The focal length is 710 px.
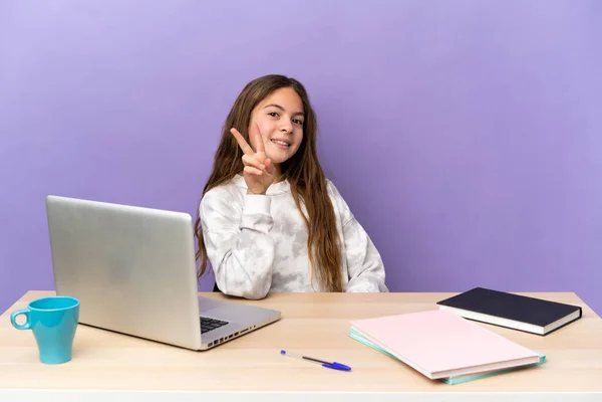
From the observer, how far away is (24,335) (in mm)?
1278

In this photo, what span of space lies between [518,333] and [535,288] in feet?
4.65

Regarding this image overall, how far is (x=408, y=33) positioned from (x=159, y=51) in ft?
2.91

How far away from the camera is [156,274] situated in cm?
120

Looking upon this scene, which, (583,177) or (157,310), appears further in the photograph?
(583,177)

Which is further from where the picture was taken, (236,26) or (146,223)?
(236,26)

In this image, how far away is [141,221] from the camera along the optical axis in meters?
1.19

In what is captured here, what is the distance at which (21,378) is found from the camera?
106 cm

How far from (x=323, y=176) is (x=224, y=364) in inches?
44.0

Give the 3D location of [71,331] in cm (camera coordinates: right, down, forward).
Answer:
(-37, 21, 113)

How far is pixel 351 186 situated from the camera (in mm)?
2613

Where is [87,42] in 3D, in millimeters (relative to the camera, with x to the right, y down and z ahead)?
(-755, -560, 2514)

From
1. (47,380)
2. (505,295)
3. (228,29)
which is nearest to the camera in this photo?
(47,380)

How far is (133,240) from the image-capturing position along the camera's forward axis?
1.21 meters

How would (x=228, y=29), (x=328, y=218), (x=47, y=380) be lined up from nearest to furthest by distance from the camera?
(x=47, y=380), (x=328, y=218), (x=228, y=29)

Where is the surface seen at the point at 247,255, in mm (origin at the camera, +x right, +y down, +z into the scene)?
(-127, 129, 1681)

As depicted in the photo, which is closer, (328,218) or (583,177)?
(328,218)

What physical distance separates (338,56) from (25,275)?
1.40 m

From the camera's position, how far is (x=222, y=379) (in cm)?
106

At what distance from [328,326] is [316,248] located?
70 centimetres

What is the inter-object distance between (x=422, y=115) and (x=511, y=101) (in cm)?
32

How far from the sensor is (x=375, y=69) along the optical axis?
8.29 ft

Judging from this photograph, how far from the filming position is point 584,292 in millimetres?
2648
